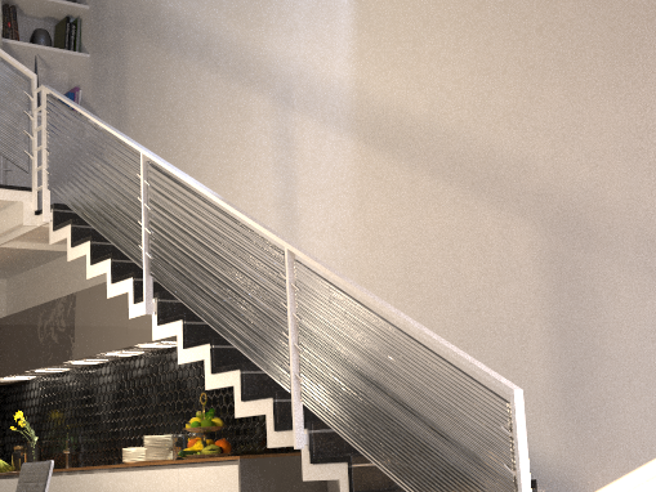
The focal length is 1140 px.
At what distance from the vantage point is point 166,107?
8790 millimetres

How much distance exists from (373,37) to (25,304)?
531 centimetres

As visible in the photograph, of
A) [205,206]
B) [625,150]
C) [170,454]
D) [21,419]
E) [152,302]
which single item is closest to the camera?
[625,150]

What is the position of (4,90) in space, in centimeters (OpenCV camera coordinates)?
(-232, -111, 830)

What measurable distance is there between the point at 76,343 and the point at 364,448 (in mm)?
4387

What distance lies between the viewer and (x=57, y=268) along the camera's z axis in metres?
10.2

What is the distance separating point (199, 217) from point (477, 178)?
1.57m

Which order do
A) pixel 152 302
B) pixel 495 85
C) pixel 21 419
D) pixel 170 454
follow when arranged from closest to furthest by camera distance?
pixel 495 85 < pixel 152 302 < pixel 170 454 < pixel 21 419

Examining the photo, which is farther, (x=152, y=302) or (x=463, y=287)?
(x=152, y=302)

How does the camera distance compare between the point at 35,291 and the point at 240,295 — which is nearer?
the point at 240,295

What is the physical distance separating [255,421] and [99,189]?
5.94ft

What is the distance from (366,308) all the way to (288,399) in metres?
0.90

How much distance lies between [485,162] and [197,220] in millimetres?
1639

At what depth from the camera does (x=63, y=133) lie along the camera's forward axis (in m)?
7.95

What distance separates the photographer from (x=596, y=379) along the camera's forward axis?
207 inches

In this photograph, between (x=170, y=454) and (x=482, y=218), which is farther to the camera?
(x=170, y=454)

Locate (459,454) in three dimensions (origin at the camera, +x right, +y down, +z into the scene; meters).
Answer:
(0.53, 0.84, 4.59)

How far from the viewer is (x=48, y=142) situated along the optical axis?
815cm

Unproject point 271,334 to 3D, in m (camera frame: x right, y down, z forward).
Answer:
(-0.28, 0.44, 5.74)

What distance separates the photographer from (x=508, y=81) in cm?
585

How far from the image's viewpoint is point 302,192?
23.8 ft

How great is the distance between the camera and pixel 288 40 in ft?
24.6

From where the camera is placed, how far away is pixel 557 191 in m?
5.53
